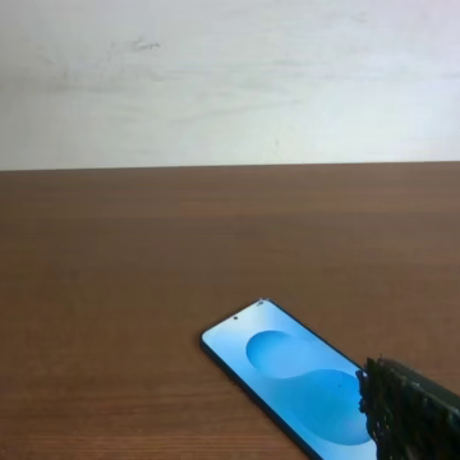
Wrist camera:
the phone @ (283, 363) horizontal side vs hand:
right
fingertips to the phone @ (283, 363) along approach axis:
6.2 in
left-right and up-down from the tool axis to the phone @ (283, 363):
right: 3.0 in, down: 5.8 in
